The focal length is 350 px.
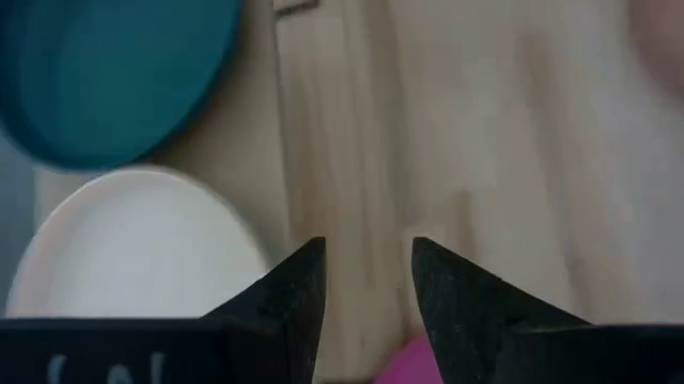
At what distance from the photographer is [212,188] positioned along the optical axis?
0.687 feet

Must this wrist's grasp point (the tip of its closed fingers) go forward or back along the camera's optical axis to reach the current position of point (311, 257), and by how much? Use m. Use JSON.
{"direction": "back", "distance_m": 0.021}

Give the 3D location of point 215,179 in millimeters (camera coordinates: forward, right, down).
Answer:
(209, -78, -10)

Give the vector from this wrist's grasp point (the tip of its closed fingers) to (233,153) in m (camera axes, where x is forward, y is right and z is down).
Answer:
(0.097, -0.076, -0.045)

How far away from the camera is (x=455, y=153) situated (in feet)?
1.047

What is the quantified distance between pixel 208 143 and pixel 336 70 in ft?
0.630

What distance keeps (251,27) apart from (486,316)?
8.33 inches

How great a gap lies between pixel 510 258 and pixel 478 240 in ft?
0.098

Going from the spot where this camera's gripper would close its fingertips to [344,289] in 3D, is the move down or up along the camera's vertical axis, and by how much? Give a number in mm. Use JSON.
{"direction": "down", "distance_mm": 70}

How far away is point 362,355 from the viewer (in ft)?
1.041

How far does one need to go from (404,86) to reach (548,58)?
0.427ft

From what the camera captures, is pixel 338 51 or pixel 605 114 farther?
pixel 338 51

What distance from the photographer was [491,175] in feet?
1.015

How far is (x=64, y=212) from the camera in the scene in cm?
20.5

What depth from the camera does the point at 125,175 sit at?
0.650ft

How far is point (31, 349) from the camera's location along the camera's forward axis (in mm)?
34

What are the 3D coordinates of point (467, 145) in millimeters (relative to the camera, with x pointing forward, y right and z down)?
(317, 113, -46)

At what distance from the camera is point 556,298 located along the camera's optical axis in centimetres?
28.6

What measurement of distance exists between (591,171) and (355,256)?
218mm

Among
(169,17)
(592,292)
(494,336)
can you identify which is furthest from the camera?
(592,292)

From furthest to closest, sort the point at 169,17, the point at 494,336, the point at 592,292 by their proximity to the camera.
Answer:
the point at 592,292 → the point at 169,17 → the point at 494,336

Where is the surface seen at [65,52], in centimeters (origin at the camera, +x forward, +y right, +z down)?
(24.6, -20.0, -10.3)

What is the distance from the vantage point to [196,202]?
0.642 ft

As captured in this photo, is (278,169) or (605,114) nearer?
(278,169)

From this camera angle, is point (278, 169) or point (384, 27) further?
point (384, 27)

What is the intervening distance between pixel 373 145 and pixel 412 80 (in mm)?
74

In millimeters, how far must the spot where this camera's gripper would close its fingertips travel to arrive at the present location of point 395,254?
218
